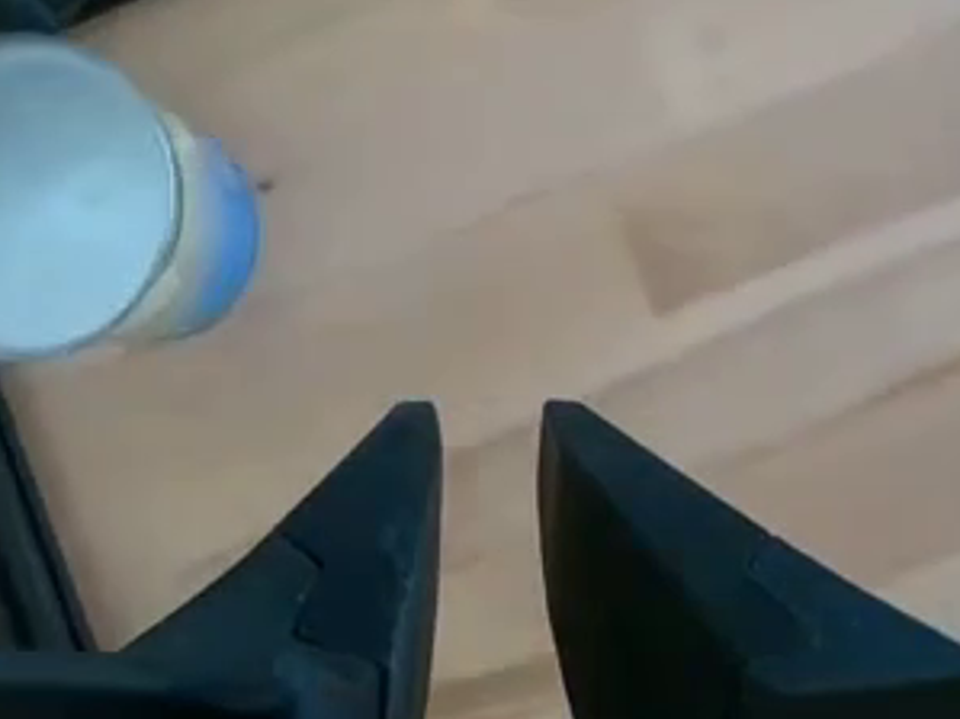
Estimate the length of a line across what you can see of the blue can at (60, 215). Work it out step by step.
Physical size ≈ 6.9 cm
Edge pixels: (34, 31), (80, 349)
Size in the image = √((80 − 34)² + (349 − 31)²) = 321 px
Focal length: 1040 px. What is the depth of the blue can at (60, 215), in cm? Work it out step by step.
Distance from the camera = focal length × physical size / size in the image = 1040 × 6.9 / 321 = 22.4 cm
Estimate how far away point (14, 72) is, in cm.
22.1
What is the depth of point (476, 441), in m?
0.305
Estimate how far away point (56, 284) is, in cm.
21.7
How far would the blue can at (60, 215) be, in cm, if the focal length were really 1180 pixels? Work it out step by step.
Distance from the camera = focal length × physical size / size in the image = 1180 × 6.9 / 321 = 25.4 cm
